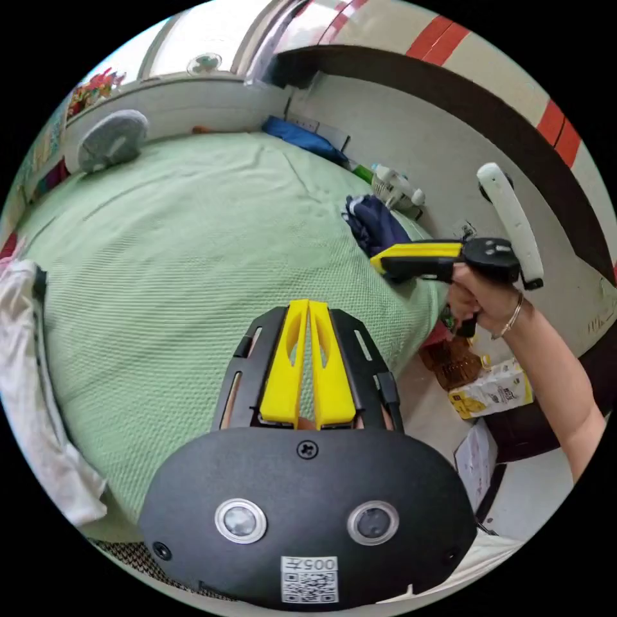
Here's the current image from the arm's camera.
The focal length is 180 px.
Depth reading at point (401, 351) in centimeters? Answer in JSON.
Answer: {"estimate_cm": 35.5}
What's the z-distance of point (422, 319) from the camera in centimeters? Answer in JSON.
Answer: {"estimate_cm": 46.2}
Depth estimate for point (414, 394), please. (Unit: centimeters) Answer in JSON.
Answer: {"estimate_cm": 97.1}
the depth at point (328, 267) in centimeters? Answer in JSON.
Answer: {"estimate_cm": 37.4}
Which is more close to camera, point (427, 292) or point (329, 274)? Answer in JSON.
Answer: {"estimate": "point (329, 274)"}
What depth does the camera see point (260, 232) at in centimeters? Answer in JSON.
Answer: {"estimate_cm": 36.0}
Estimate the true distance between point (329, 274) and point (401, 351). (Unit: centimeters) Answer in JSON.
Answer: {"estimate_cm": 22.5}
